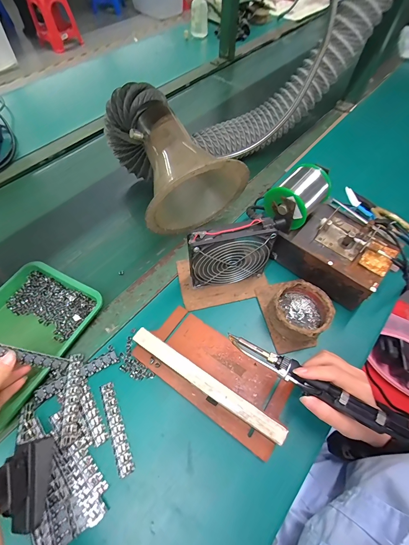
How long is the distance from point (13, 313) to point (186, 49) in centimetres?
111.6

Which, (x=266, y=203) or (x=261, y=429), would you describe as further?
(x=266, y=203)

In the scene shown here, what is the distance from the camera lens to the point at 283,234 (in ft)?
1.327

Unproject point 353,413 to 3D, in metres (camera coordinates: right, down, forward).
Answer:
(0.160, 0.152, 0.276)

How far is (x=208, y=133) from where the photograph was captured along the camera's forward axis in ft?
1.764

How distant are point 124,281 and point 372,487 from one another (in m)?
0.404

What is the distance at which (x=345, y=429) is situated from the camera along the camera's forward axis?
0.282 metres

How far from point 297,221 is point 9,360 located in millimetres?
415

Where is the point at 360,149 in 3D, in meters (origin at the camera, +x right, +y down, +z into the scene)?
(0.367, -0.291, 0.606)

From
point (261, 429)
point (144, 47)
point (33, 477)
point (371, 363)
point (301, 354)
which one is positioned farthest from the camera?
point (144, 47)

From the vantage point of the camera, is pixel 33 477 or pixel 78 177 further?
pixel 78 177

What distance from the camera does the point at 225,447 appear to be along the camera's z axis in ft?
1.026

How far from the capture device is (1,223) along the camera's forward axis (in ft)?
1.708

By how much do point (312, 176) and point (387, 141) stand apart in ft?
1.128

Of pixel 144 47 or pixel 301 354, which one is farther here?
pixel 144 47

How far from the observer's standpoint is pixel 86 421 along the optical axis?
0.330m

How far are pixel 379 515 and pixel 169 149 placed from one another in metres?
0.485

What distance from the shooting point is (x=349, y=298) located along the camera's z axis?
15.29 inches

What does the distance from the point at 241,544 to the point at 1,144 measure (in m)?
0.882

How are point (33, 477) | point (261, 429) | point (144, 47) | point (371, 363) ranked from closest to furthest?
1. point (33, 477)
2. point (261, 429)
3. point (371, 363)
4. point (144, 47)

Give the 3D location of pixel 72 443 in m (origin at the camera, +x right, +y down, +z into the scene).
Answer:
(-0.160, 0.207, 0.311)

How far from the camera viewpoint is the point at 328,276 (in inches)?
15.36

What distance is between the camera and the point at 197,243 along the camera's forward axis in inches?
13.00
